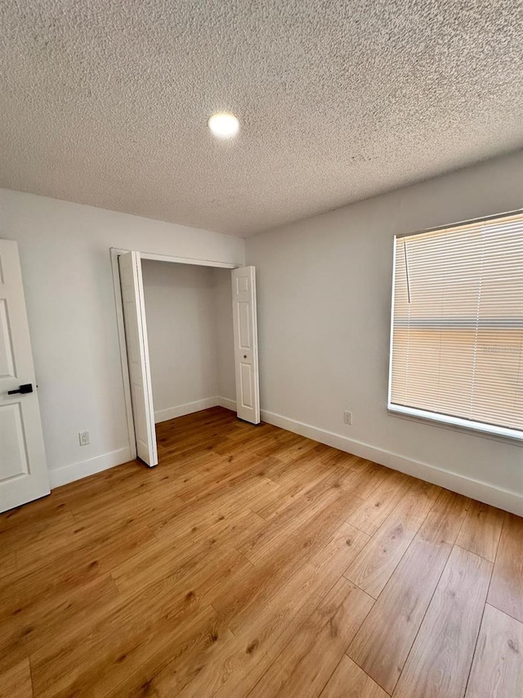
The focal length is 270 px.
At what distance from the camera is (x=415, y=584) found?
1483 millimetres

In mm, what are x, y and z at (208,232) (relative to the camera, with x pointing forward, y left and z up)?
(3369, 661, 1455)

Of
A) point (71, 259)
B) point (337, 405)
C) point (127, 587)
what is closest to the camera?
point (127, 587)

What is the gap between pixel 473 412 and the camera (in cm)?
212

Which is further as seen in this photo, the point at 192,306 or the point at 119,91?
the point at 192,306

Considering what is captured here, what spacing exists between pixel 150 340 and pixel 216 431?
1581 millimetres

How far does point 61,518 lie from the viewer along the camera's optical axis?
6.74 feet

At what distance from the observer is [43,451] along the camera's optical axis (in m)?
2.27

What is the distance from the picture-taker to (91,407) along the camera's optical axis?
8.59 ft

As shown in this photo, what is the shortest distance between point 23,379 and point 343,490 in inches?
109

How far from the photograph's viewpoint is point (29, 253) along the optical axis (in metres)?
2.23

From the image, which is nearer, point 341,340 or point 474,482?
point 474,482

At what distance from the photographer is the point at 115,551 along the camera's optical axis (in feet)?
5.70

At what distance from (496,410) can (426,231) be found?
1.49 meters

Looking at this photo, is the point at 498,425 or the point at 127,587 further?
the point at 498,425

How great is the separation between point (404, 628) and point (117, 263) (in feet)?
10.9

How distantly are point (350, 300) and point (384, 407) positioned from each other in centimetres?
109

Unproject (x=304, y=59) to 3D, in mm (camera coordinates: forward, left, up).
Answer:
(1083, -173, 1166)

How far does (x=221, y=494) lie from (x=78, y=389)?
5.43 ft

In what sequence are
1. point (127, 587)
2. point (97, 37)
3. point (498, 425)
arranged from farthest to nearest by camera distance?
point (498, 425) → point (127, 587) → point (97, 37)

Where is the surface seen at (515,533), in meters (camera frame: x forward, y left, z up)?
(1.79, -1.69, -1.22)

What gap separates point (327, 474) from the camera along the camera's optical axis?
2.51 metres

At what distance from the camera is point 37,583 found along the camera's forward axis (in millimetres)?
1540
